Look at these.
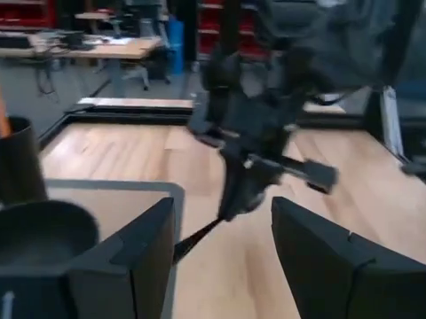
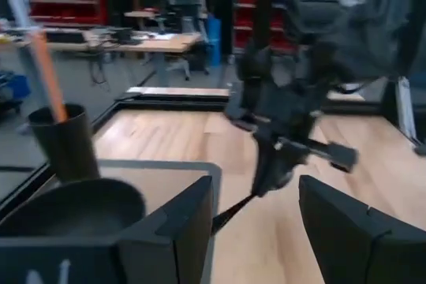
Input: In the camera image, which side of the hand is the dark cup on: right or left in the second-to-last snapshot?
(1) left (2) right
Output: 1
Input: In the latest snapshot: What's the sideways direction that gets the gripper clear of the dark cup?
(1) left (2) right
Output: 2
